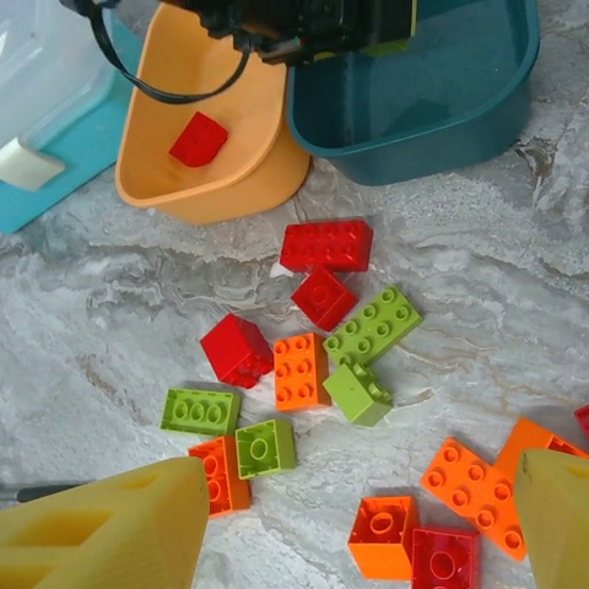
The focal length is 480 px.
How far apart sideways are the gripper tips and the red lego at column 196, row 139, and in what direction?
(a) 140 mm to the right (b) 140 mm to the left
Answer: b
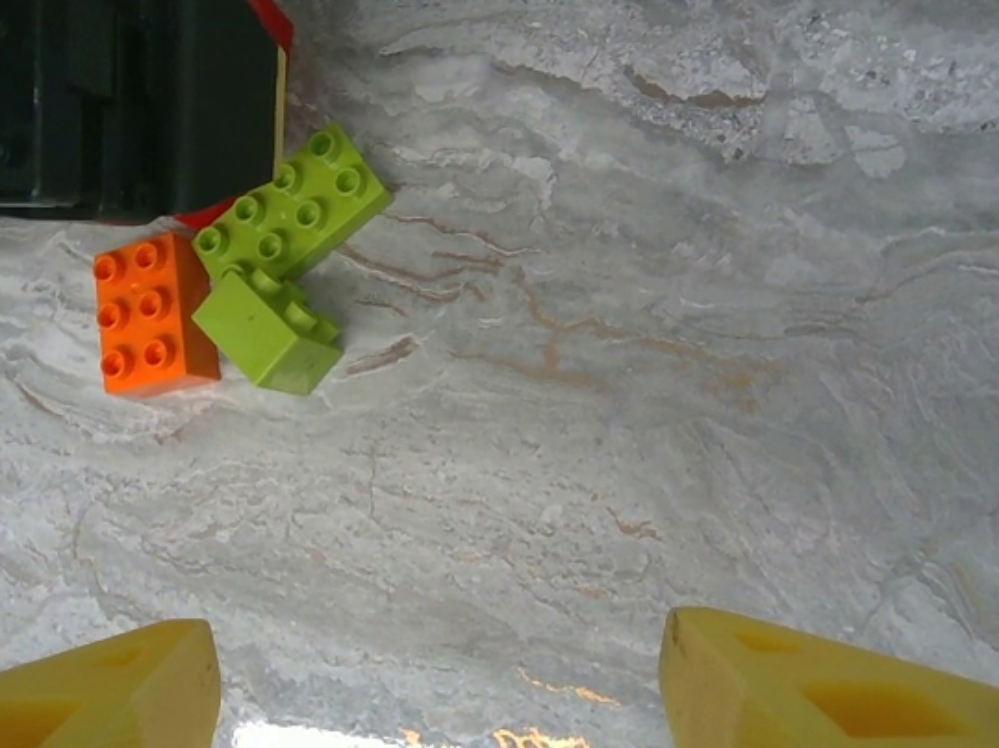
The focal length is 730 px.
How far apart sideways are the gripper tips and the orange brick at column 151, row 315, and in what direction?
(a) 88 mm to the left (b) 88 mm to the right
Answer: a
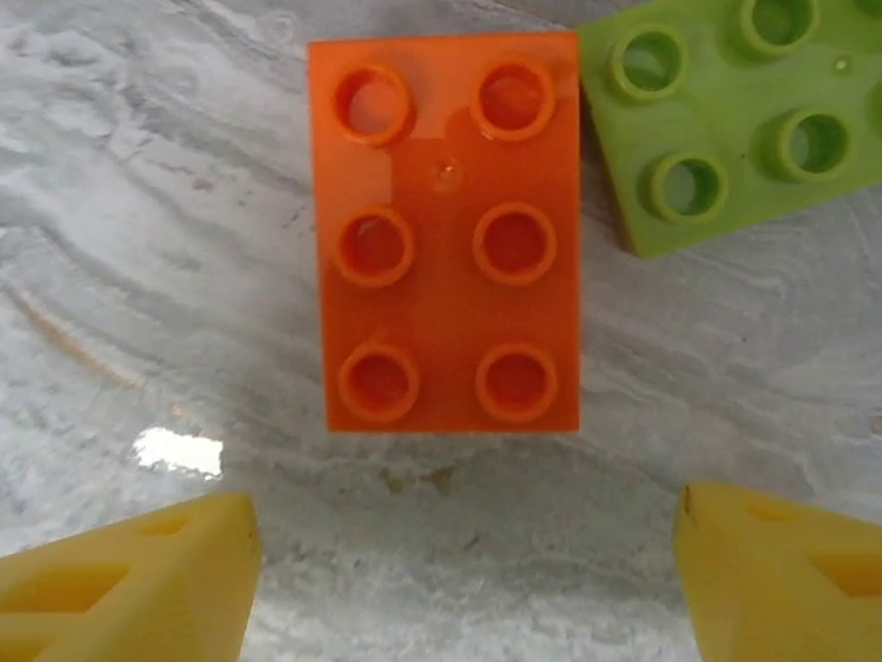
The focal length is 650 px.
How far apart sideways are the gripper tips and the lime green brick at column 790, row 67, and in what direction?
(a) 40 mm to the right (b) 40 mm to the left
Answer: a
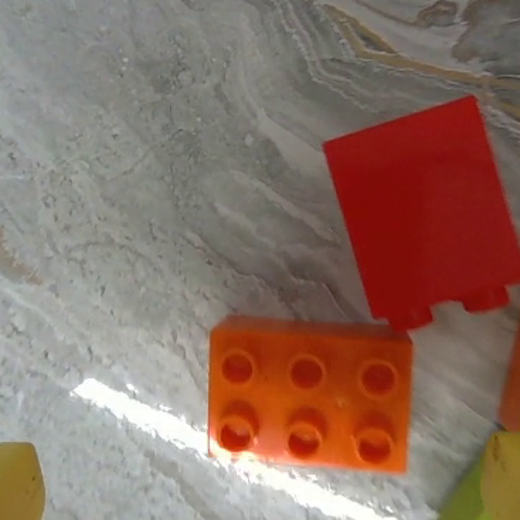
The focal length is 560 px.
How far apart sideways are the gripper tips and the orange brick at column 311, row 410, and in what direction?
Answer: 12 mm to the right
